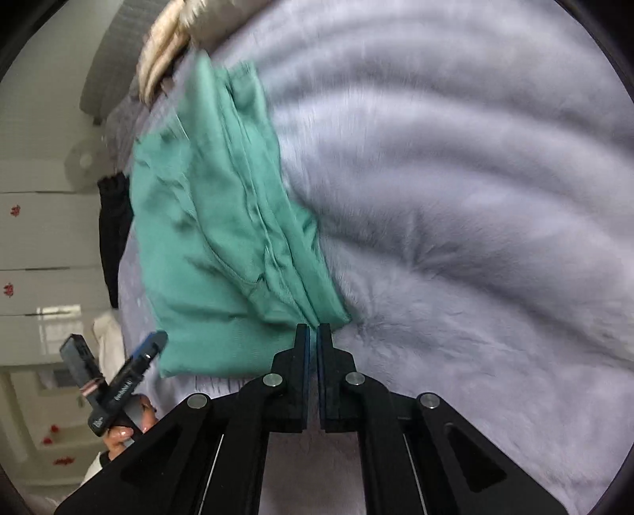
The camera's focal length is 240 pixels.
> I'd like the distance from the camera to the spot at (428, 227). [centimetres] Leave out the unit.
10.0
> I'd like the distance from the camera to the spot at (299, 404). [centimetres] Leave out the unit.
7.4
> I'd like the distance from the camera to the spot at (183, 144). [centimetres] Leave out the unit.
19.4
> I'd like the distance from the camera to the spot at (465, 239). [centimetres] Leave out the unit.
9.1
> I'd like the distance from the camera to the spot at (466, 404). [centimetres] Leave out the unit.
8.9
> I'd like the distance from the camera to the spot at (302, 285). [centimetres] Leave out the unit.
14.7
